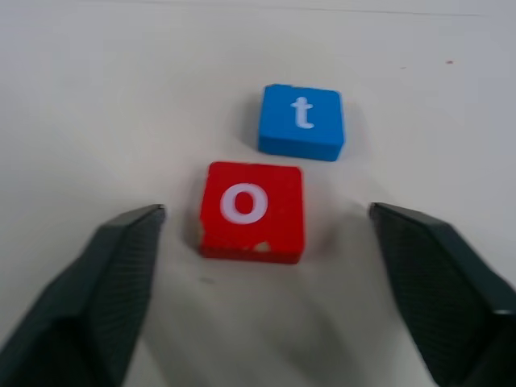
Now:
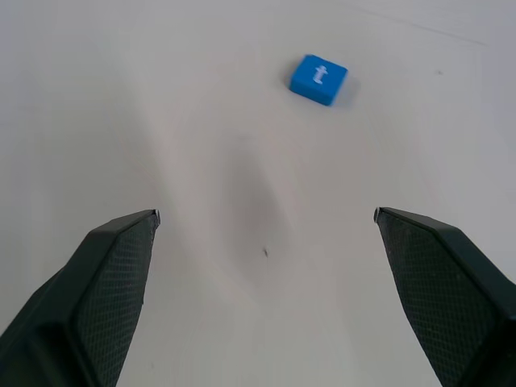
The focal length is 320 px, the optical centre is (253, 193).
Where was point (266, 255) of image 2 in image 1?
out of view
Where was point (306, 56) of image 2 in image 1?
[266, 87]
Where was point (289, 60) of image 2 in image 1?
[239, 103]
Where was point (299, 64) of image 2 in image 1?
[262, 105]
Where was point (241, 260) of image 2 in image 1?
out of view
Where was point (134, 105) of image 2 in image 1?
out of view
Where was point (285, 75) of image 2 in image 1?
[243, 127]
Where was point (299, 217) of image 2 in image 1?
out of view
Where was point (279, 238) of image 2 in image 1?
out of view
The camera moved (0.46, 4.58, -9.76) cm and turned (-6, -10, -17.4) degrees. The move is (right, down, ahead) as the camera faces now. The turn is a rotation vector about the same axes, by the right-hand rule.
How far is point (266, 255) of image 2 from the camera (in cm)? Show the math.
Same point in image 1: out of view, so can't triangulate
Depth by eye ~ 16.3 cm
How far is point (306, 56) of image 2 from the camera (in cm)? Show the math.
Same point in image 1: (266, 87)
Lens distortion: small
Without the rotation = (266, 87) rotated by (6, 10, 17.4) degrees = (363, 63)
Parallax in x = 363 - 306 = 57 px
Pixels from centre = 363 - 253 = 110 px
Depth = (focal length * move right - pixels from centre * move ahead) / parallax = (320 * 0.46 - 110 * (-9.76)) / 57 = (147.2 - (-1073.6)) / 57 = 1220.8 / 57 = 21.4 cm
